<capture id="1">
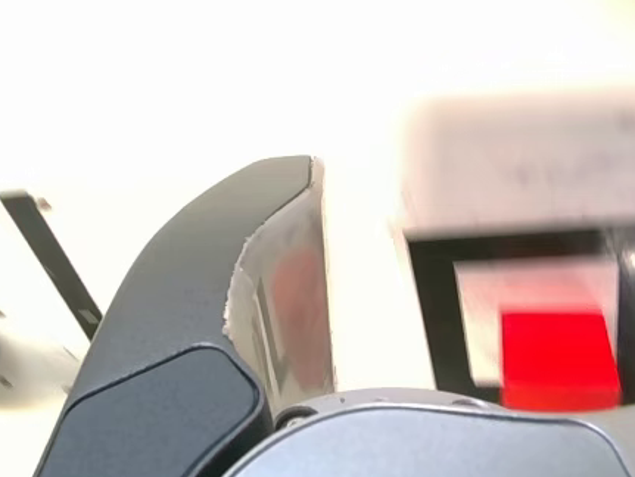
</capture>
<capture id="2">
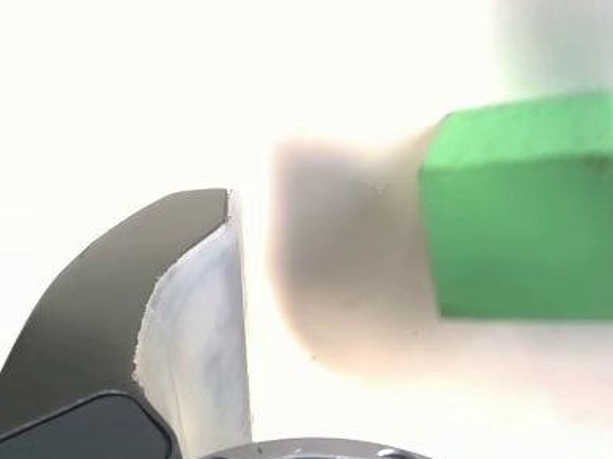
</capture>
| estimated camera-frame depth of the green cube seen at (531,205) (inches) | 5.2 |
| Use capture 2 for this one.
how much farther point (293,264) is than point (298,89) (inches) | 1.2 |
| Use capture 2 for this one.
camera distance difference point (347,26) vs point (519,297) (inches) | 1.1 |
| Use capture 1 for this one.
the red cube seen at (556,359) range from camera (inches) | 8.6 |
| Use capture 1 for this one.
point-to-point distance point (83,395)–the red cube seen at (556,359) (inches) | 7.5 |
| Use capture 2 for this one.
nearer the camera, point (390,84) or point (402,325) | point (390,84) |
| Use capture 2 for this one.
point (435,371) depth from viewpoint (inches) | 8.4 |
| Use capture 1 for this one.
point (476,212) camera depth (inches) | 8.7 |
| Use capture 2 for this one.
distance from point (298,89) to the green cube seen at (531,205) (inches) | 3.1 |
